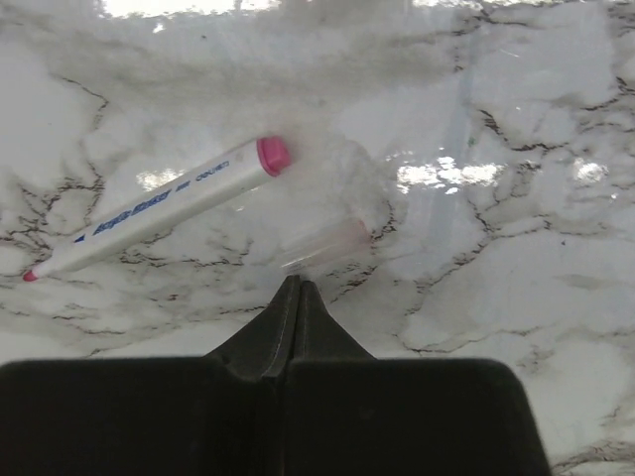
Question: How far does pixel <25, 212> lie from the point of view of this shot?
Options: 38 millimetres | 73 millimetres | 139 millimetres
Answer: 139 millimetres

Question: Seen from the camera, which is farther off, pixel <336, 355> or pixel <597, 278>?
Options: pixel <597, 278> | pixel <336, 355>
Answer: pixel <597, 278>

Question: From where this photo was taken, how far away is pixel <255, 33>?
Options: 23 millimetres | 111 millimetres | 38 millimetres | 65 millimetres
Answer: 111 millimetres

Question: depth of pixel <616, 303>
Options: 153 millimetres | 79 millimetres
Answer: 153 millimetres

Question: Depth to pixel <263, 187>, please.
Options: 133 millimetres | 259 millimetres
Answer: 133 millimetres

Question: Tell me if pixel <574, 108> is beyond 60 millimetres from the camera.
Options: Yes | No
Answer: Yes

Question: Could you work out the distance between pixel <597, 278> and pixel <255, 33>?
Options: 237 millimetres | 150 millimetres
Answer: 150 millimetres

